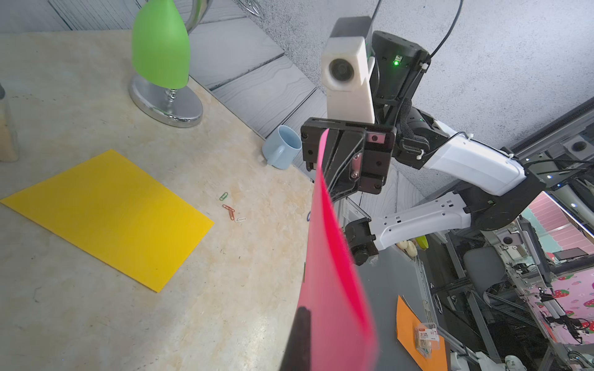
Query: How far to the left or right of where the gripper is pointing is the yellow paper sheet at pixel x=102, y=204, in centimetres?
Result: Left 30.5 centimetres
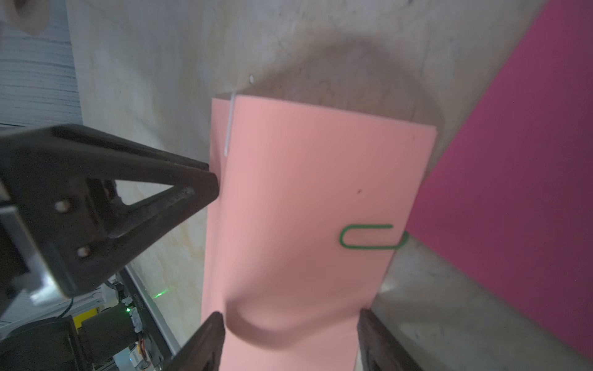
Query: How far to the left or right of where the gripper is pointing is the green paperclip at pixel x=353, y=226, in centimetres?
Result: Right 2.3 centimetres
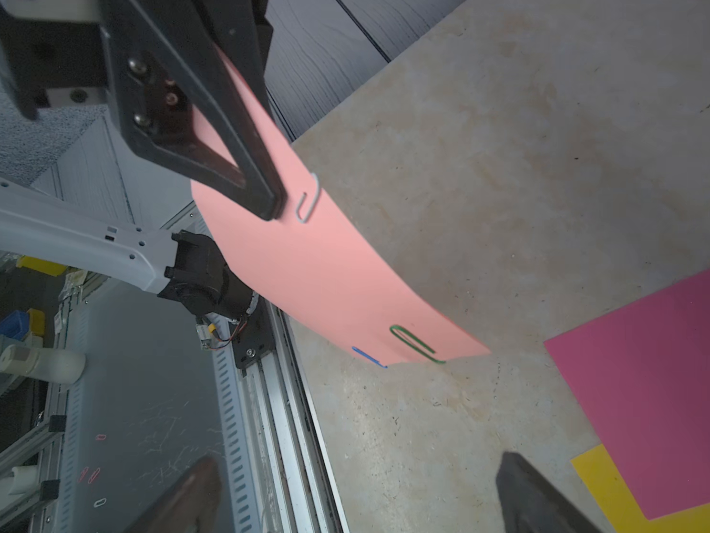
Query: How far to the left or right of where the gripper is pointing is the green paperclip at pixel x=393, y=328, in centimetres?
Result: Right 1.3 centimetres
